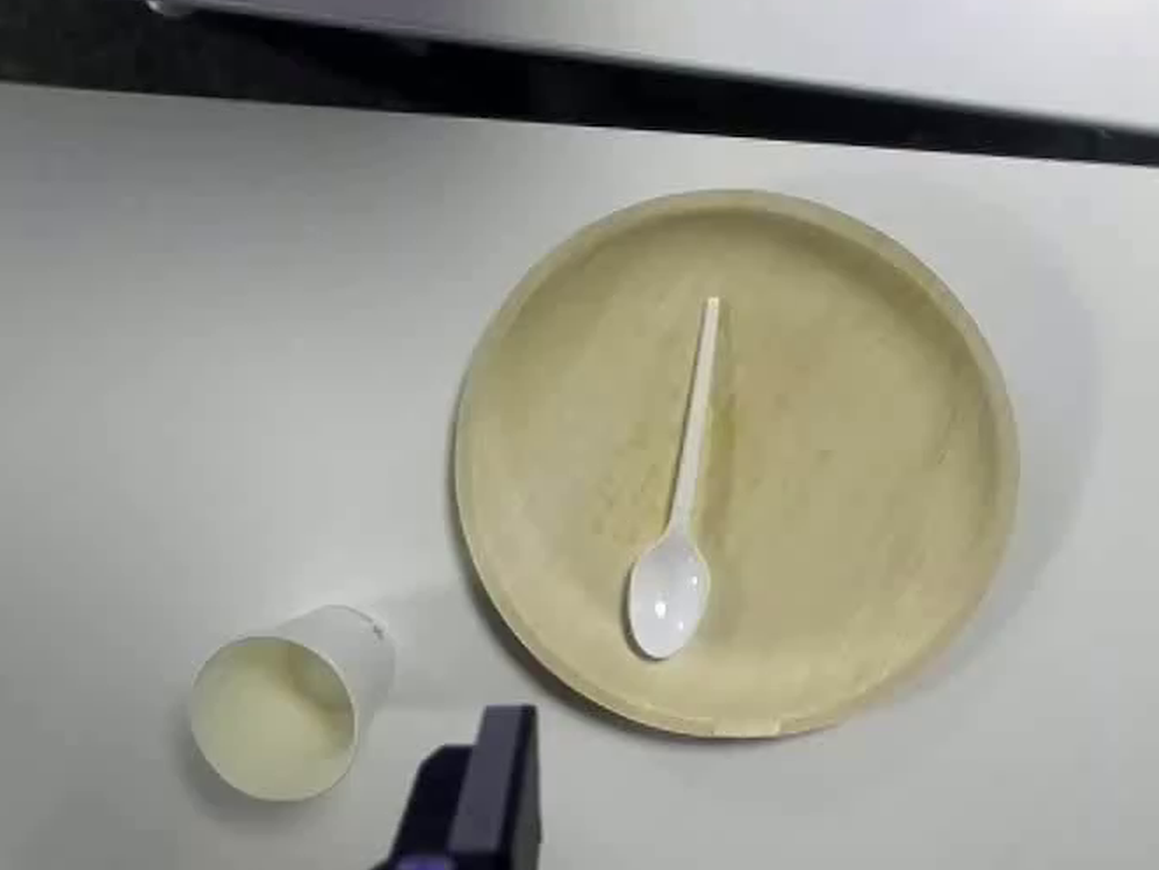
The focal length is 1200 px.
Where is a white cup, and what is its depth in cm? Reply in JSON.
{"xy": [294, 686], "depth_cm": 60.2}
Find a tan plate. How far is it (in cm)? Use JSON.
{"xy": [856, 493], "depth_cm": 55.2}
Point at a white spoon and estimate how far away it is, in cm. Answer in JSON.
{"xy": [668, 584], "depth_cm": 56.1}
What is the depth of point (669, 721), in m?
0.562
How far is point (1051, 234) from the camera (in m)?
0.518
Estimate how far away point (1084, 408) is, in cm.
53.5
